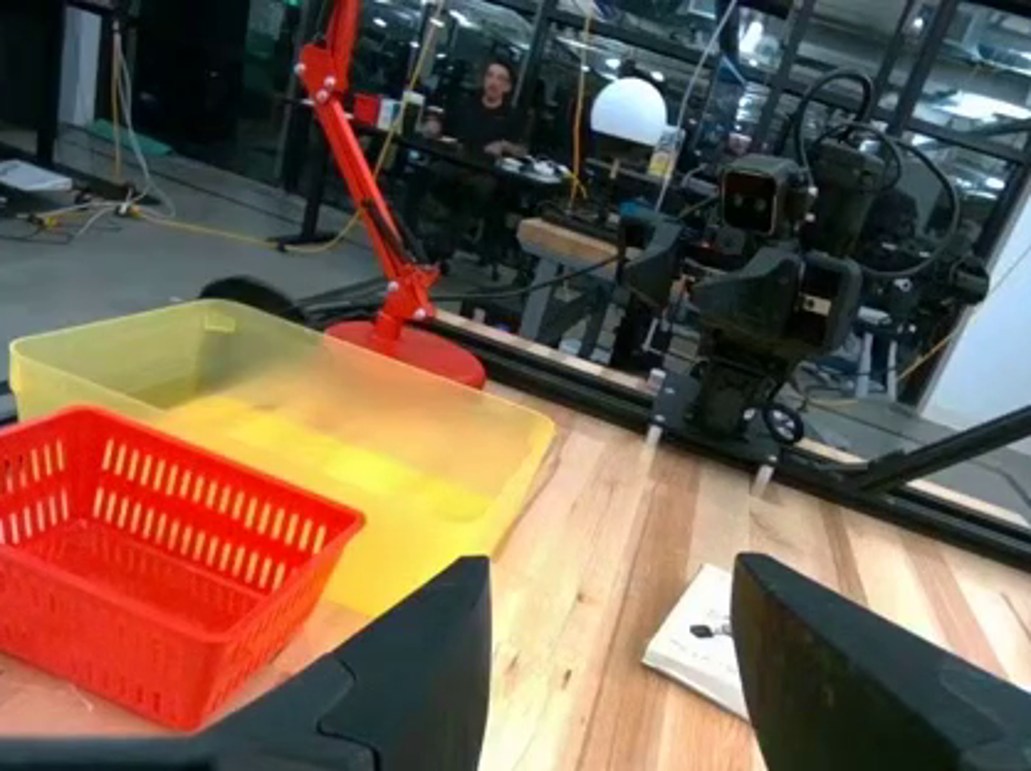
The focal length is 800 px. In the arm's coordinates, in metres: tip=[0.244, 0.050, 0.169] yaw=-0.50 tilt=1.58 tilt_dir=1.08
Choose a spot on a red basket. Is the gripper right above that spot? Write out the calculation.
Red basket: pixel (100, 547)
Where the gripper would land: below the image
Gap right in the image ≈ -0.178 m
Gap up in the image ≈ 0.234 m
Image right, in the arm's axes = (cos(yaw), sin(yaw)) = (cos(-0.50), sin(-0.50)) = (0.878, -0.479)
Image up, in the arm's axes = (-sin(yaw), cos(yaw)) = (0.479, 0.878)
Move = gap right × image right + gap up × image up = -0.178 × (0.878, -0.479) + 0.234 × (0.479, 0.878) = (-0.044, 0.291) m
Goal = tip + move = (0.244, 0.050) + (-0.044, 0.291) = (0.200, 0.341) m
Length of the move = √((-0.044)² + 0.291²) = 0.294 m
Lined up (within 0.02 m)? 0.294 ≥ 0.02, so no
